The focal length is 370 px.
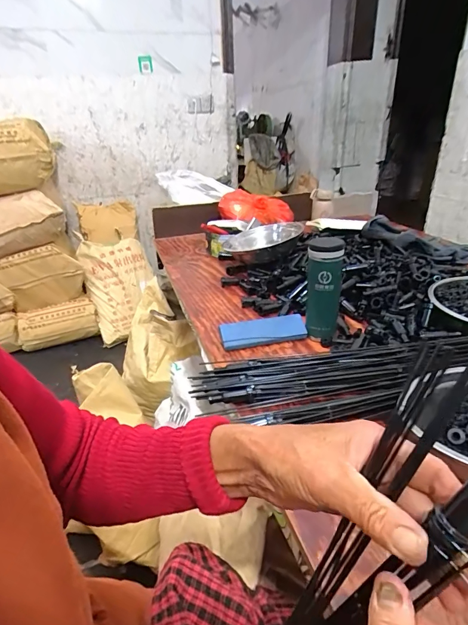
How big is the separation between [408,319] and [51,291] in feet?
7.29

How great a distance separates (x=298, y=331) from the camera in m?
0.71

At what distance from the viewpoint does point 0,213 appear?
2.05 m

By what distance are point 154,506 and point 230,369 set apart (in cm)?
30.0

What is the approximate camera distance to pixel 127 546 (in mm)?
973

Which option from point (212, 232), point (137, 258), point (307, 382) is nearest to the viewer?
point (307, 382)

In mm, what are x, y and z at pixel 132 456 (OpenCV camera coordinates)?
(-87, 123, 314)

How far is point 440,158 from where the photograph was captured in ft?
6.57

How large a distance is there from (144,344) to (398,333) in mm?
987

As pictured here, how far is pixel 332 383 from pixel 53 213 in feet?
6.48

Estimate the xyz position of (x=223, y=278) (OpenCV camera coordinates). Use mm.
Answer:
(-29, -93, 1012)

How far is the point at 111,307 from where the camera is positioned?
7.717 ft

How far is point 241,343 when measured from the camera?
68.9 centimetres

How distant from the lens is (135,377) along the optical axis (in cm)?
135.1

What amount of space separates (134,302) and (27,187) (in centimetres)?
86.8

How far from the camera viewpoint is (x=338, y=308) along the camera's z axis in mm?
779

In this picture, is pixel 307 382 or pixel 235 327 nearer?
pixel 307 382

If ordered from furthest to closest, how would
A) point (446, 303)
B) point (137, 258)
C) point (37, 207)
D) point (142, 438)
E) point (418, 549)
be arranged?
point (137, 258)
point (37, 207)
point (446, 303)
point (142, 438)
point (418, 549)

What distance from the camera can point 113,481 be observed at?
0.31 m

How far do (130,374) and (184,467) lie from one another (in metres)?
1.14

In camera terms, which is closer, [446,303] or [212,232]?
[446,303]

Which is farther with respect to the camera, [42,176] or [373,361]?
[42,176]

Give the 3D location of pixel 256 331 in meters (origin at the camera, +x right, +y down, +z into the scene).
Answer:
(0.044, 0.037, 0.710)
